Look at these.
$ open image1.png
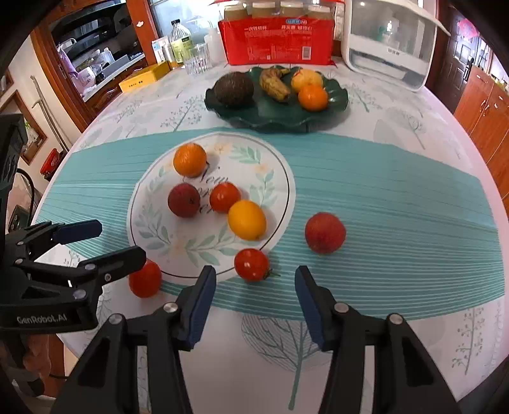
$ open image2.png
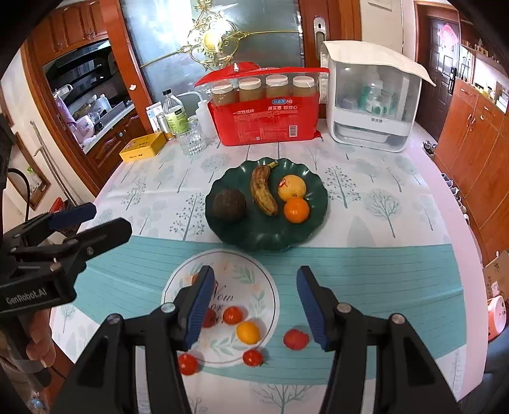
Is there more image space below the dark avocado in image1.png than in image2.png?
yes
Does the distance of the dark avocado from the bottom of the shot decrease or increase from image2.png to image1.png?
increase
